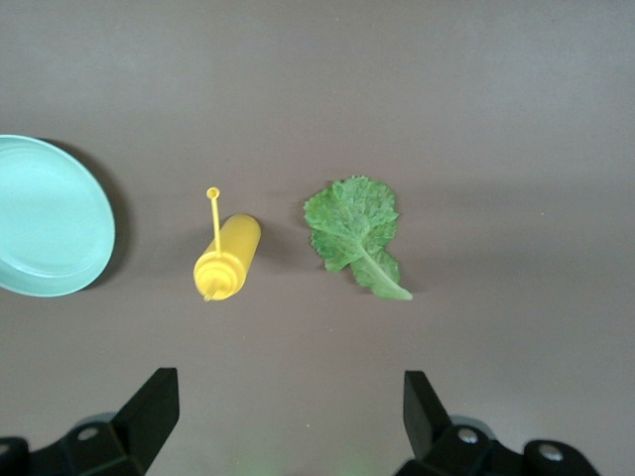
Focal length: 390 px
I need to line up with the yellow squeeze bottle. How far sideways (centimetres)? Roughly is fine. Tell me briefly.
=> From here, 7 cm to the left.
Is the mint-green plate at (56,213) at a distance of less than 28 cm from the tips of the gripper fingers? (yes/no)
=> No.
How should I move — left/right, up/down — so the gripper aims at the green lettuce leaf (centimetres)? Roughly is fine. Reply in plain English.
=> Needs 5 cm to the right and 5 cm up to point at the green lettuce leaf.
